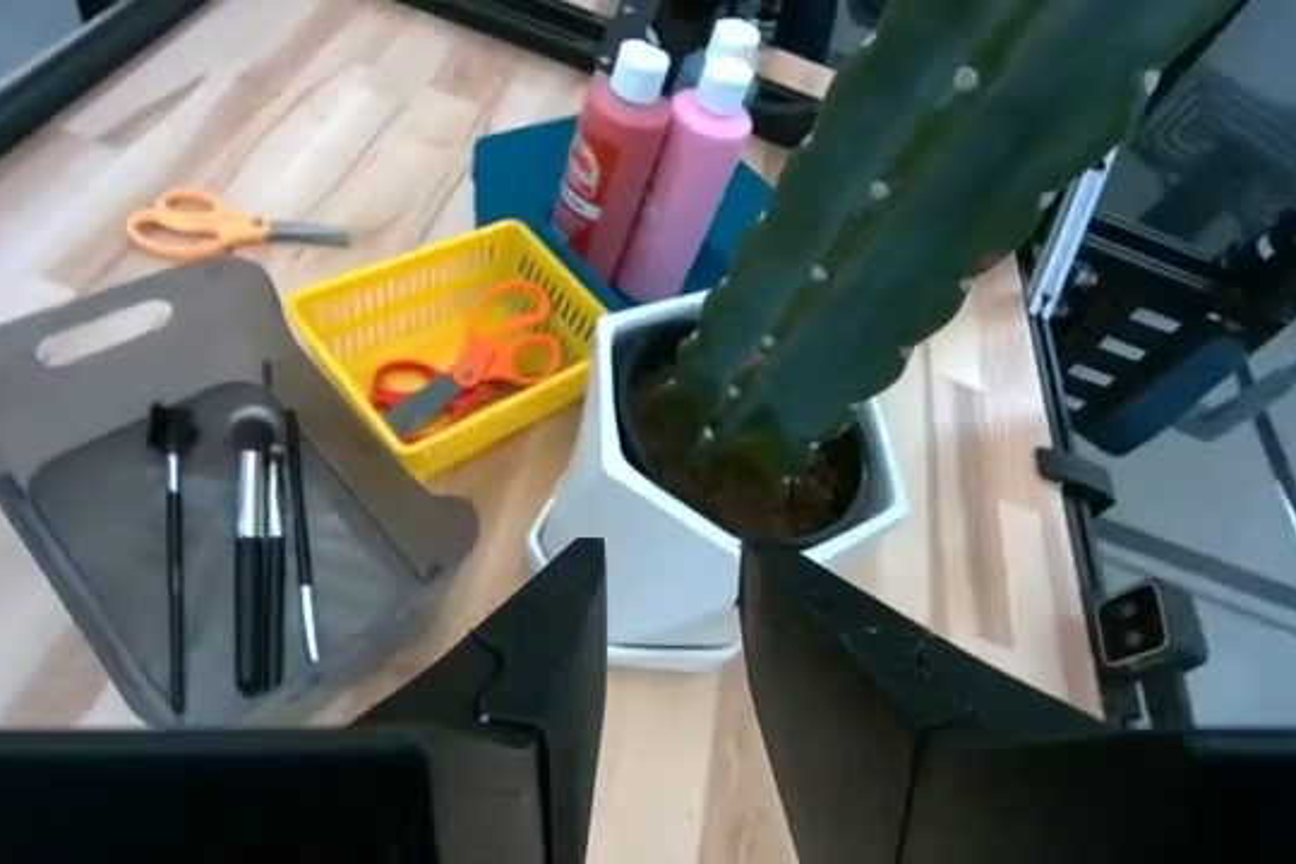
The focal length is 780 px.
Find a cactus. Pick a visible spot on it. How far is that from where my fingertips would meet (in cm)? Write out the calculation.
Where the fingertips would meet: at (684, 575), depth ≈ 11.0 cm
Cactus: at (922, 217), depth ≈ 20.1 cm
Forward = object depth − fingertip depth = 20.1 − 11.0 = 9.1 cm
Right of the fingertips ≈ 7.1 cm
Down from the fingertips ≈ -7.7 cm
Total distance = √(forward² + right² + down²) = √(9.1² + 7.1² + (-7.7)²) = 13.9 cm
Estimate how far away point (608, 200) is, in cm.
45.9
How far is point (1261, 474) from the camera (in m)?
2.01
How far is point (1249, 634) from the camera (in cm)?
165.6
